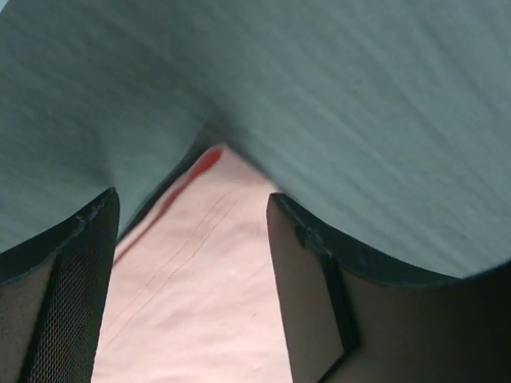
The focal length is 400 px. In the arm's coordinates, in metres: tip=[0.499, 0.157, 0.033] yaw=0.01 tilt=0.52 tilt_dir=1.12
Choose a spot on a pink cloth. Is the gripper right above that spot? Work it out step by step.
Pink cloth: at (191, 322)
Spot straight below the gripper: (187, 179)
Error right in the picture ≈ 0.001 m
Error up in the picture ≈ -0.083 m
Picture right, in the arm's axes = (cos(yaw), sin(yaw)) = (cos(0.01), sin(0.01)) = (1.000, 0.010)
Picture up, in the arm's axes = (-sin(yaw), cos(yaw)) = (-0.010, 1.000)
Move = error right × picture right + error up × picture up = 0.001 × (1.000, 0.010) + (-0.083) × (-0.010, 1.000) = (0.002, -0.083) m
Goal = tip + move = (0.499, 0.157) + (0.002, -0.083) = (0.501, 0.074) m
Length of the move = √(0.002² + (-0.083)²) = 0.083 m
Lined up (within 0.02 m)? 0.083 ≥ 0.02, so no
